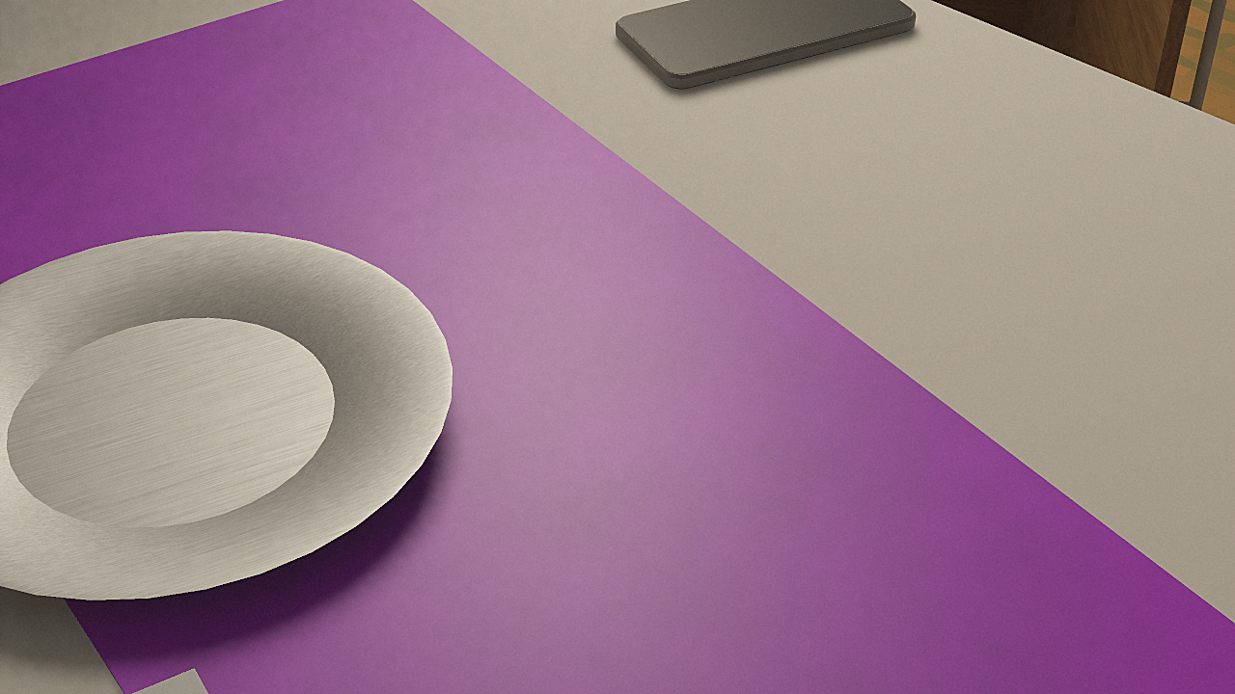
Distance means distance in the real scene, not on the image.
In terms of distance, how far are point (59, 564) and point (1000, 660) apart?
31.3cm

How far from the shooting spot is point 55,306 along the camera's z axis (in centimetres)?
71.5

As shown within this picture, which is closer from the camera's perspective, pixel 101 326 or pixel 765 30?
pixel 101 326

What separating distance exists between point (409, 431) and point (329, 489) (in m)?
0.038

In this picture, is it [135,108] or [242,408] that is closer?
[242,408]

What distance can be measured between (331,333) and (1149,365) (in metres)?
0.322

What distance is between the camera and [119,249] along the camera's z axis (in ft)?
2.426

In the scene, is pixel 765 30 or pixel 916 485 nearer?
pixel 916 485

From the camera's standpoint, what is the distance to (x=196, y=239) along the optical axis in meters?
0.745

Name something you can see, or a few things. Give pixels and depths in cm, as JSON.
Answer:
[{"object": "plate", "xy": [204, 410], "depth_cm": 67.6}]

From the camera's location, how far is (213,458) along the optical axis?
0.655 m

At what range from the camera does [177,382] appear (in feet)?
2.260

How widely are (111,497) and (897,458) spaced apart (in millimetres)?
284

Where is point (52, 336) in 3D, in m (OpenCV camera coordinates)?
(-0.222, -0.004, 0.705)

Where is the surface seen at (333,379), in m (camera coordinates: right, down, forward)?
(-0.109, 0.012, 0.689)

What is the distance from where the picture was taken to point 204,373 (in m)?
0.693

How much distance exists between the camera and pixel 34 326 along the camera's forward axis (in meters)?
0.706

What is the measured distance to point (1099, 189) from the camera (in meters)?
0.803
